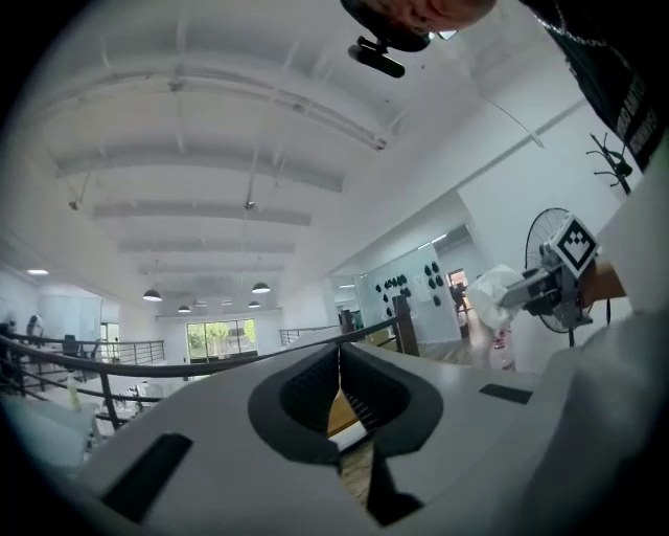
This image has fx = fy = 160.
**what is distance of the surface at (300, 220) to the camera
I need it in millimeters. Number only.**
3808

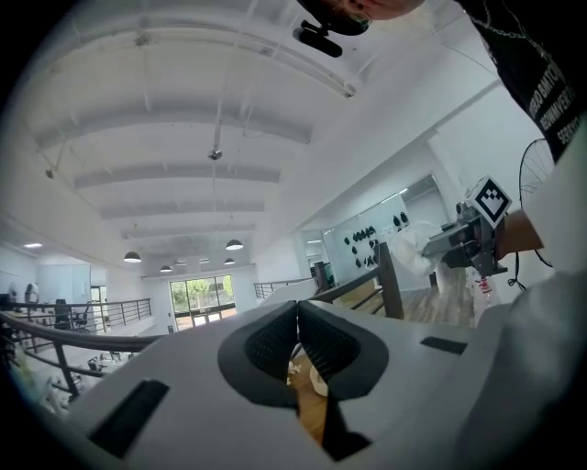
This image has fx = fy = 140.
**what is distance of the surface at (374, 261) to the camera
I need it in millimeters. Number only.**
3258

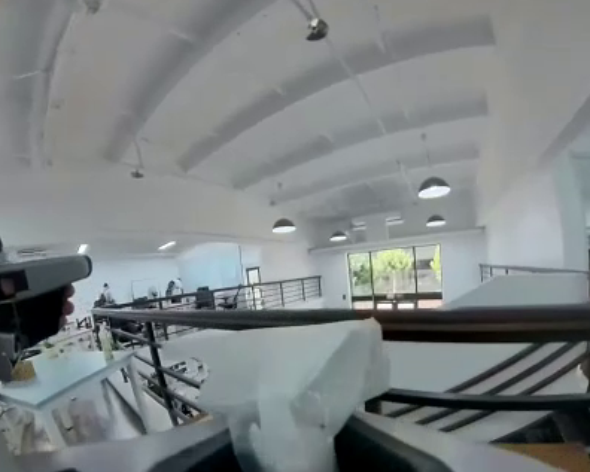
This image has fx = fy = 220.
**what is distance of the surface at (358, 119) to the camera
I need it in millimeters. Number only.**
3622

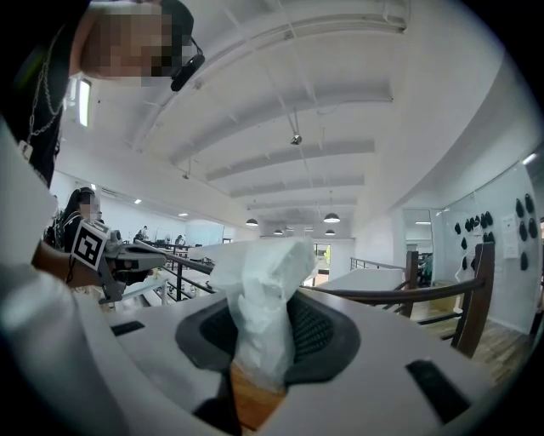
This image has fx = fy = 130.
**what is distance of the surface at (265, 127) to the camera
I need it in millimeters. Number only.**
2294

